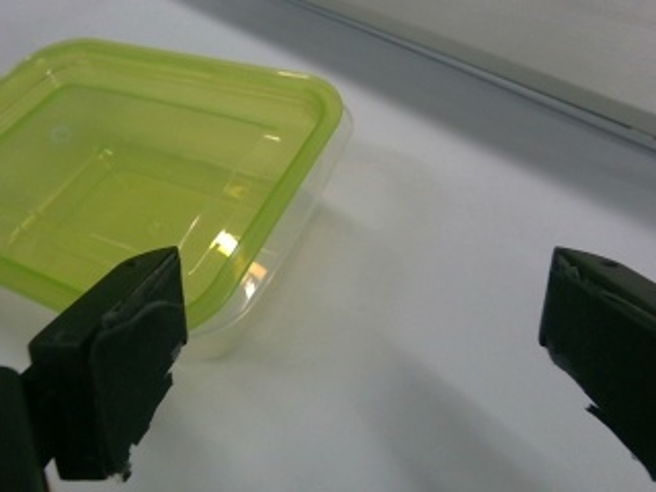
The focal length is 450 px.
When the green lidded container at pixel 117,175 and the point at 275,324 are compared by camera distance, the farther is the green lidded container at pixel 117,175.
The distance from the camera to the point at 357,466 is 13 centimeters.
The distance between the lens and the point at 437,343 is 15 centimeters.
Of the point at 271,419 and the point at 249,171, the shallower in depth is the point at 271,419.
The green lidded container at pixel 117,175 and the point at 357,466 are 17 centimeters apart.
Given the point at 632,142 and the point at 540,374, the farther one from the lens is the point at 632,142.
